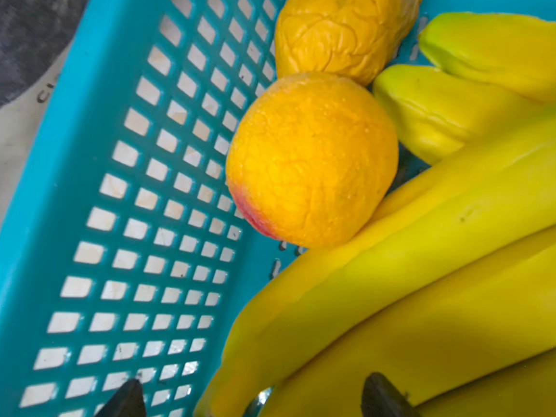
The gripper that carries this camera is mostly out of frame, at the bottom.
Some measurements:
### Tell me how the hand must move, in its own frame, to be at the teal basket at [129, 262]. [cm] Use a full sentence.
The gripper-frame move from the fingertips to the teal basket is 4.3 cm left, 1.9 cm up and 3.5 cm forward.

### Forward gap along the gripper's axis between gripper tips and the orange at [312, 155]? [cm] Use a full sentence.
The orange at [312, 155] lies ahead of the gripper tips, along the gripper axis, by 3.9 cm.

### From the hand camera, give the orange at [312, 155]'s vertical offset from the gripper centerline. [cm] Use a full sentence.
The vertical component of the orange at [312, 155]'s offset from the gripper axis, in the wrist image, is 5.5 cm up.

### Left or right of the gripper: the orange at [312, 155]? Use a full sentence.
Horizontally, the orange at [312, 155] is offset from the gripper to the right.

